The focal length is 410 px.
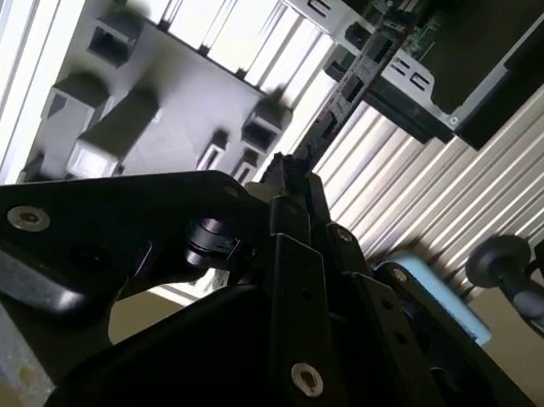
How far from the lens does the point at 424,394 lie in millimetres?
69

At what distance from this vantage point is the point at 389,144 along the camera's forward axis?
0.421 meters

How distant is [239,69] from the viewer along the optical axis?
0.380m

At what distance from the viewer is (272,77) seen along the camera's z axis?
0.384 metres

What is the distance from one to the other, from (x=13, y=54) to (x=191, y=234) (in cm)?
36.9

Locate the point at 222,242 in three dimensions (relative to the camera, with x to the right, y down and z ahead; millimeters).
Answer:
(-13, 10, 106)

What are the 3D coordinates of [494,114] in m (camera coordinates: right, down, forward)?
(0.130, -0.052, 0.233)

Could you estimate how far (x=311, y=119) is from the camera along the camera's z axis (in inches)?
16.03

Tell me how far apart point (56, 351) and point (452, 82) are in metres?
0.278

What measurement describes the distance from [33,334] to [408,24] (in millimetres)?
139

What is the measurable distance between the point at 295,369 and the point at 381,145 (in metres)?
0.385

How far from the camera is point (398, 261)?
1.516ft

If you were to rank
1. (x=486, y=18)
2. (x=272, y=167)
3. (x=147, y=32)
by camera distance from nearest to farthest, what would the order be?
1. (x=272, y=167)
2. (x=486, y=18)
3. (x=147, y=32)

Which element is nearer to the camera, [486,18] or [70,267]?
[70,267]

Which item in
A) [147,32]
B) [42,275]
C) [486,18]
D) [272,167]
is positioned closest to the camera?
[42,275]

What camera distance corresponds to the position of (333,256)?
0.367 feet

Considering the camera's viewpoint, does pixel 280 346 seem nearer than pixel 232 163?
Yes

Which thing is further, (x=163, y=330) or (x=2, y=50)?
(x=2, y=50)

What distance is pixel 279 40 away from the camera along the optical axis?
1.205ft

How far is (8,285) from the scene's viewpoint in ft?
0.218

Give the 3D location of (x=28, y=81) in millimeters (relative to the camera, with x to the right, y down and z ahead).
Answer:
(-228, -114, 381)

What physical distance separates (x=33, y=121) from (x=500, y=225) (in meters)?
0.526

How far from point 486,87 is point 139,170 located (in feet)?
1.072
